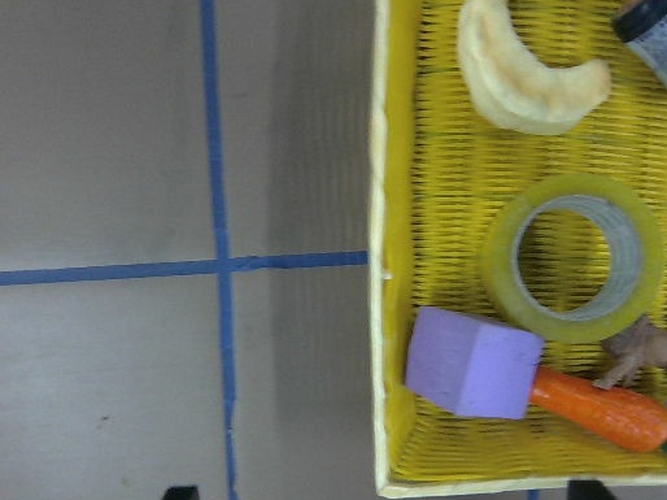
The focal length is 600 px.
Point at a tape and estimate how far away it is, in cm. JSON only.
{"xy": [605, 200], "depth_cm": 38.9}
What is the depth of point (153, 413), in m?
0.45
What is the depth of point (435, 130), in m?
0.43
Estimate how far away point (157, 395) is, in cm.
44.9
